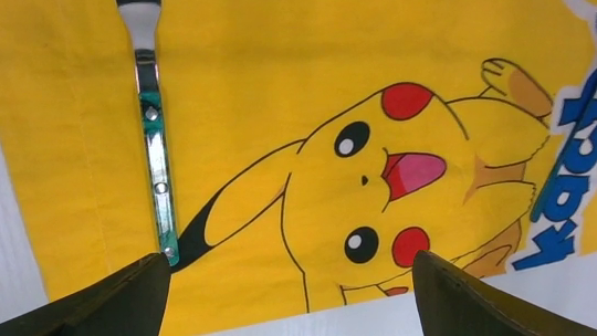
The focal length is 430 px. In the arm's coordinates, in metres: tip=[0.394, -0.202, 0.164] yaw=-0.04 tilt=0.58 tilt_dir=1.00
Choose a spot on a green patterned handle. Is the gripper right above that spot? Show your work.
Green patterned handle: pixel (152, 108)
Spot straight below the gripper: (220, 159)
Gap right in the image: about -0.038 m
Gap up in the image: about 0.035 m
Image right, in the arm's axes = (cos(yaw), sin(yaw)) = (cos(-0.04), sin(-0.04)) = (0.999, -0.040)
Image up, in the arm's axes = (-sin(yaw), cos(yaw)) = (0.040, 0.999)
Move = gap right * image right + gap up * image up = -0.038 * (0.999, -0.040) + 0.035 * (0.040, 0.999) = (-0.037, 0.036) m
Target = tip + move = (0.394, -0.202) + (-0.037, 0.036) = (0.357, -0.166) m
Distance to move = sqrt((-0.037)^2 + 0.036^2) = 0.052 m
Lined up (within 0.02 m)? 0.052 >= 0.02, so no
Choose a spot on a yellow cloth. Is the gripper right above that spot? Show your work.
Yellow cloth: pixel (282, 33)
Spot straight below the gripper: (220, 159)
Gap right in the image: about 0.041 m
Gap up in the image: about 0.075 m
Image right, in the arm's axes = (cos(yaw), sin(yaw)) = (cos(-0.04), sin(-0.04)) = (0.999, -0.040)
Image up, in the arm's axes = (-sin(yaw), cos(yaw)) = (0.040, 0.999)
Move = gap right * image right + gap up * image up = 0.041 * (0.999, -0.040) + 0.075 * (0.040, 0.999) = (0.044, 0.073) m
Target = tip + move = (0.394, -0.202) + (0.044, 0.073) = (0.438, -0.129) m
Distance to move = sqrt(0.044^2 + 0.073^2) = 0.085 m
Lined up (within 0.02 m)? 0.085 >= 0.02, so no
